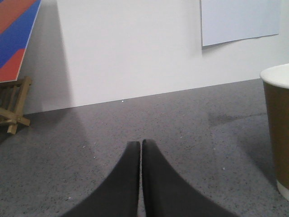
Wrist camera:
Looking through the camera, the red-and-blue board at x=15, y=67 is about 414 mm away.
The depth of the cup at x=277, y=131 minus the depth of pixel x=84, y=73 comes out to -440 mm.
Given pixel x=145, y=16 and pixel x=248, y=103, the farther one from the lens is pixel x=145, y=16.
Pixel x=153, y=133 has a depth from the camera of 425 mm.
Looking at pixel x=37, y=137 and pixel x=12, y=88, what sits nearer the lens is pixel x=37, y=137.
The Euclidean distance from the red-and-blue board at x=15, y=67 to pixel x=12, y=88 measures 271 mm.
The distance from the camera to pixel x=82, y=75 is 663 mm.
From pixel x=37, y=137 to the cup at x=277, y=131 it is 467 mm.
